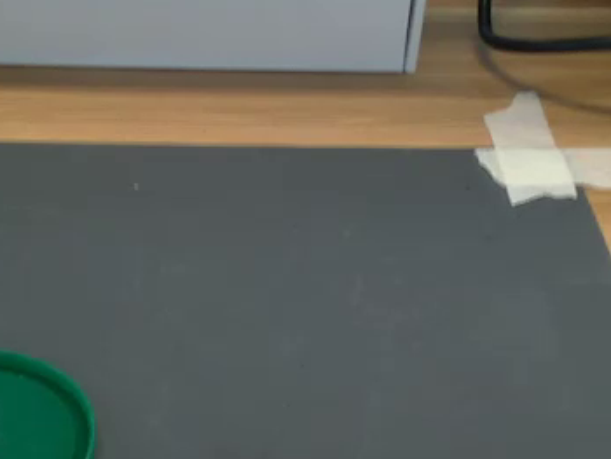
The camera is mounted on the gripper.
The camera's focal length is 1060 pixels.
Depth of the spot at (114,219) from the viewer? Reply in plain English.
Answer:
From the lens, the spot at (114,219) is about 0.44 metres away.
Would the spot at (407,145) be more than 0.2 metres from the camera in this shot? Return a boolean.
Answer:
true
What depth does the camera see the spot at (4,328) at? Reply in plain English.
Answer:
The spot at (4,328) lies at roughly 0.38 metres from the camera.
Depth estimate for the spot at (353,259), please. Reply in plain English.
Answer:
In this image, the depth of the spot at (353,259) is roughly 0.42 metres.
